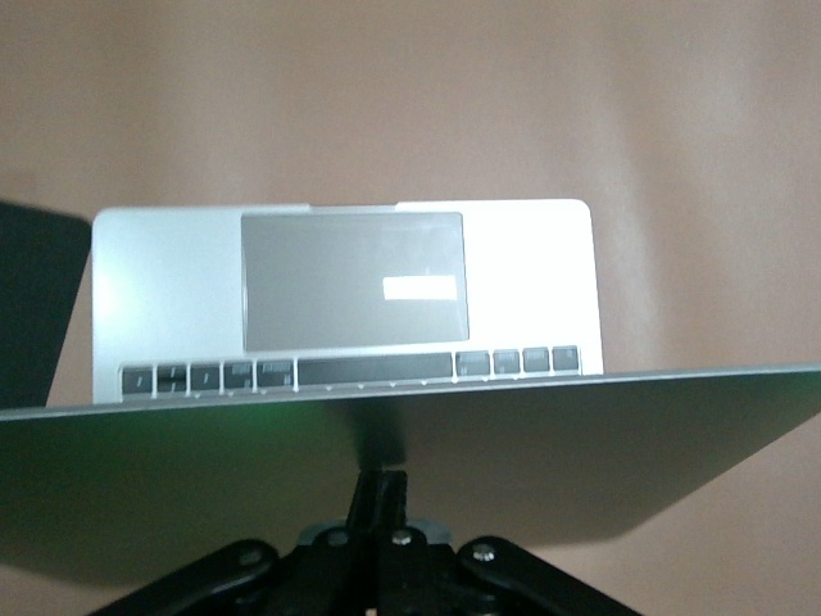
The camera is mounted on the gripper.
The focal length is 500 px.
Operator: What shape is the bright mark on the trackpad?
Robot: Rectangle
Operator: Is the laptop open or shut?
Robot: The laptop is open.
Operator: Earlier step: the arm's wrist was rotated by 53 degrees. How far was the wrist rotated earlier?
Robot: The wrist was rotated by 53 degrees.
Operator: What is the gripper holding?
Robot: Nothing
Operator: hey which is further back, the lid @ (x=386, y=436) or the trackpad @ (x=353, y=282)
Answer in a sentence.
Robot: Checking the lid @ (x=386, y=436) against the trackpad @ (x=353, y=282), the farther from the camera turns out to be the trackpad.
